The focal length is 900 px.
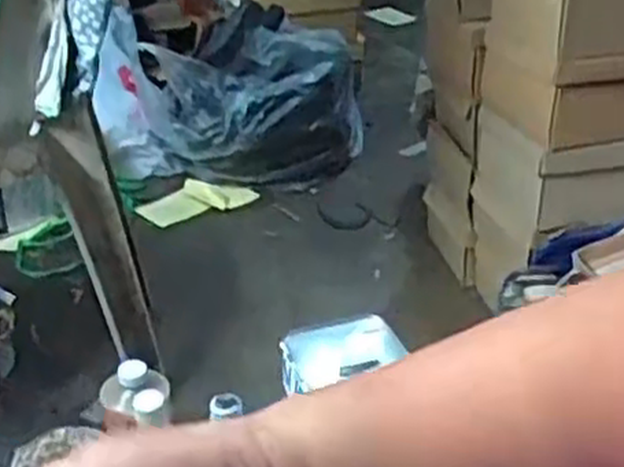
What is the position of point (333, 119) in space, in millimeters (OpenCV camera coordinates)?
(39, -204, 1608)

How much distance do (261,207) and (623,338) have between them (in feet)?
4.056

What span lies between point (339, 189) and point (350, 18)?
0.590m

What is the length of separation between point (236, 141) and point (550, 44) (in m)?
0.671

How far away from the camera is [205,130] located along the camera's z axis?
1.524 m

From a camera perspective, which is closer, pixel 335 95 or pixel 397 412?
pixel 397 412

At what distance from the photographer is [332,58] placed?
1.603 metres

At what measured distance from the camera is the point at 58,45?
35.35 inches

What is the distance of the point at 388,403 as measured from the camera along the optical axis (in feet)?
1.003

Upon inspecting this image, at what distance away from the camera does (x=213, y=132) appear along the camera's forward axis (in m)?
1.519

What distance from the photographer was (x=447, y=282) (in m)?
1.363

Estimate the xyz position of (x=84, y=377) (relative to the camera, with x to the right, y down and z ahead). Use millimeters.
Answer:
(-298, 188, 1164)

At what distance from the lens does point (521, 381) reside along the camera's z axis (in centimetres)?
29.9

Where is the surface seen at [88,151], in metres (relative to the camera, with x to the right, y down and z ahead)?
(-0.244, -0.090, 0.969)

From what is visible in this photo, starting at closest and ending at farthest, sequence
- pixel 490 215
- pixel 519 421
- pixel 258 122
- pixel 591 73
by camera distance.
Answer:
pixel 519 421, pixel 591 73, pixel 490 215, pixel 258 122

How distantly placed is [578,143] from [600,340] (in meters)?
0.779

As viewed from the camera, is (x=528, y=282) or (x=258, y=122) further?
(x=258, y=122)

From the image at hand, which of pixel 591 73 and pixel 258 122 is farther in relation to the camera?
pixel 258 122

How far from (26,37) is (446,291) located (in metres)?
0.770

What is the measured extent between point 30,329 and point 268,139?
0.558 metres

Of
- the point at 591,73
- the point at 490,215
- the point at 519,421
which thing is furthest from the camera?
the point at 490,215

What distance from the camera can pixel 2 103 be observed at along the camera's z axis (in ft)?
2.604

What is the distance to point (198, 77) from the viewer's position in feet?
4.882
